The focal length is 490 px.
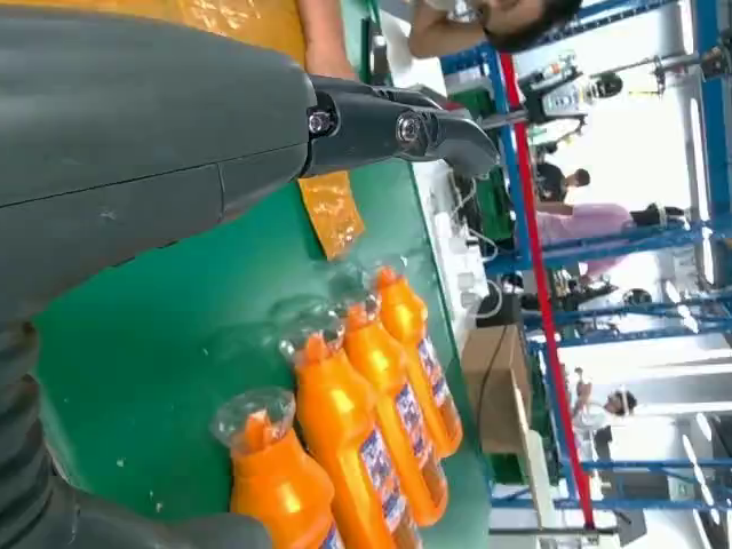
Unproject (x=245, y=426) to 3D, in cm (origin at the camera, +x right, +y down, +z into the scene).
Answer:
(-8.2, 10.4, 33.5)

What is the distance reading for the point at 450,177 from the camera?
1.024 metres

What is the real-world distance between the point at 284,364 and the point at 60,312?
20.6cm

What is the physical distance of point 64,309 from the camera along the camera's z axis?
25.9 centimetres

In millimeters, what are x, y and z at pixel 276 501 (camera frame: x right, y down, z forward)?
(-61, 154, 330)

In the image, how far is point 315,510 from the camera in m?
0.338

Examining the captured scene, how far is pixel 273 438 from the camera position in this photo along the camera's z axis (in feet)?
1.113

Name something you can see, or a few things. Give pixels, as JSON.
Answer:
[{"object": "bottles", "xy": [359, 423]}]

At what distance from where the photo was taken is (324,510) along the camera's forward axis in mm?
347

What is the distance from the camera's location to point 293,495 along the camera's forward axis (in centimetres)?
33.4

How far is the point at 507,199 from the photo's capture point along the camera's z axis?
2139mm

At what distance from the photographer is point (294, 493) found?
335 mm
